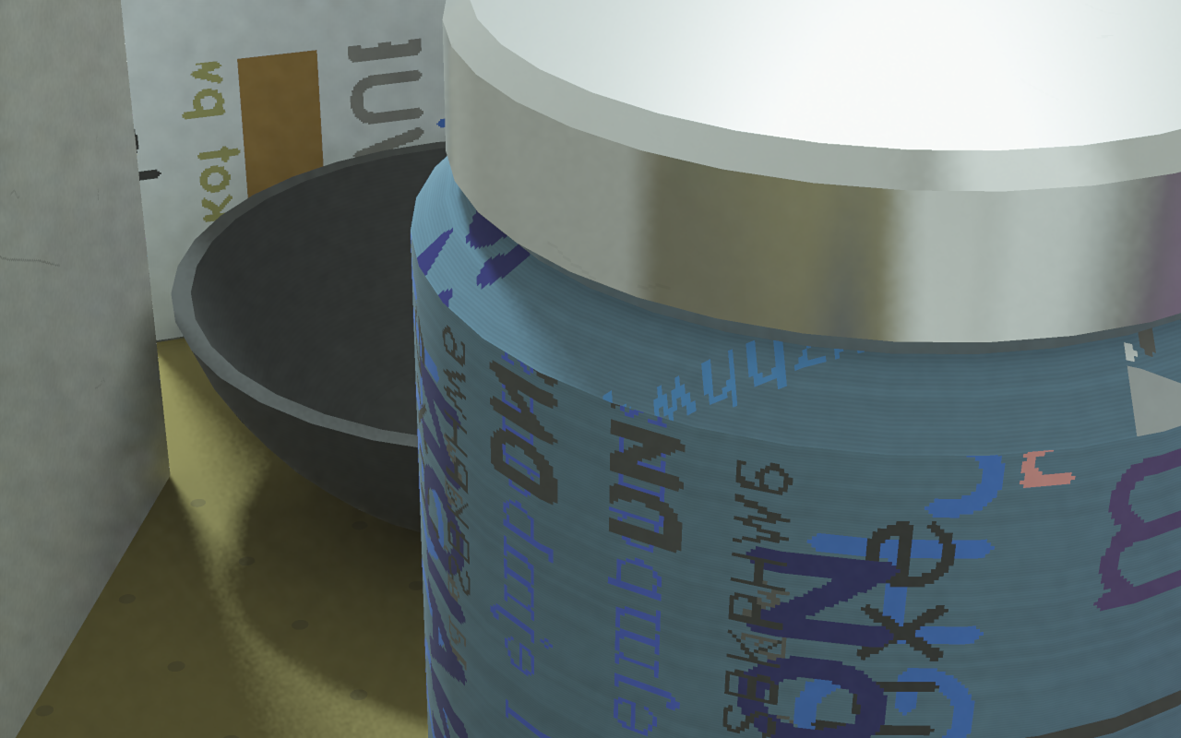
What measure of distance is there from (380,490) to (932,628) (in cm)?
15.5

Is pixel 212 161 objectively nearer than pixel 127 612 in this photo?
No

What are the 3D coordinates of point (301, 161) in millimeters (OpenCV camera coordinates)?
(-52, -37, 368)

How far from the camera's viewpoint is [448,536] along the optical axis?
0.546ft

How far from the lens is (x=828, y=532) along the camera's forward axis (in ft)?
0.462

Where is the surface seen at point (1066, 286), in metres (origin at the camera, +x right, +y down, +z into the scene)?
(0.032, -0.005, 0.135)

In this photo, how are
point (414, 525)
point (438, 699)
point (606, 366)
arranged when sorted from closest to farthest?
point (606, 366) → point (438, 699) → point (414, 525)

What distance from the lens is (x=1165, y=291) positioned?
0.139 meters

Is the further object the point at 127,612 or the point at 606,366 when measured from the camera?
the point at 127,612

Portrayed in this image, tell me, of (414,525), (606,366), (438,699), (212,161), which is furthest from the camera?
(212,161)

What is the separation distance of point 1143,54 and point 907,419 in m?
0.034

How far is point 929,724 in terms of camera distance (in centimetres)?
14.8

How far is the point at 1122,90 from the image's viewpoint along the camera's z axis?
0.464 feet

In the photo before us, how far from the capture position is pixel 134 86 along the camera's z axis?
35.0 centimetres

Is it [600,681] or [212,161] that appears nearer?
[600,681]

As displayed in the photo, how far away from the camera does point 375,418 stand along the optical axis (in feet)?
1.128

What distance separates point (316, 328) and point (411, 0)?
0.061m

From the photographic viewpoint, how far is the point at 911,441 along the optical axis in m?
0.137

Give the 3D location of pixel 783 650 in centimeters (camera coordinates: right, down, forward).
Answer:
(1.4, 2.0, 14.6)

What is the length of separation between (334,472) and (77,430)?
37 millimetres

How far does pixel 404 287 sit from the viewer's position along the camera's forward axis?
36.3cm

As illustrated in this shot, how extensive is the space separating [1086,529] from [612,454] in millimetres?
33

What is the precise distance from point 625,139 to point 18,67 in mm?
147
